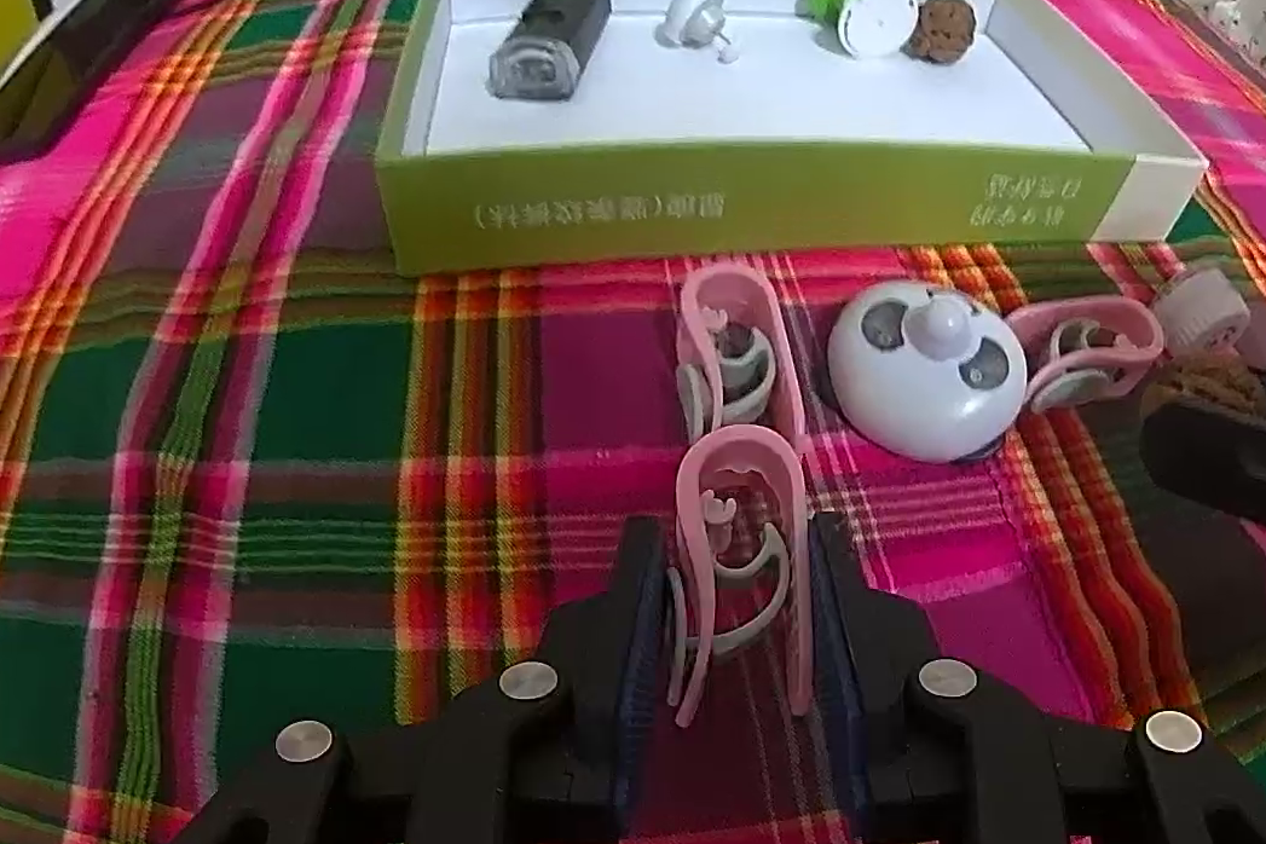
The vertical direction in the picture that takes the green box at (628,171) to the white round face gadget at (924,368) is down.
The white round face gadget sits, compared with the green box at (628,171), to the right in the photo.
